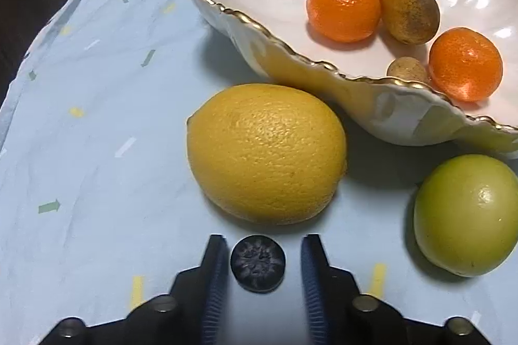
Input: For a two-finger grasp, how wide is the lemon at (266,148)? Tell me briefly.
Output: Width-wise, the lemon at (266,148) comes in at 5.5 cm.
